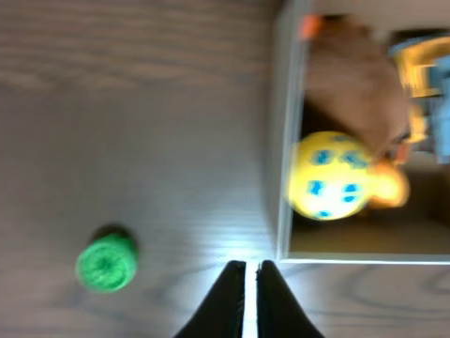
Q: What does the brown furry toy measure across? Roughly is fine.
A: 6 cm
Q: Camera-to-brown furry toy range? Roughly is fine.
A: 22 cm
Q: In the real world, how long is the brown furry toy? Roughly is fine.
A: 11 cm
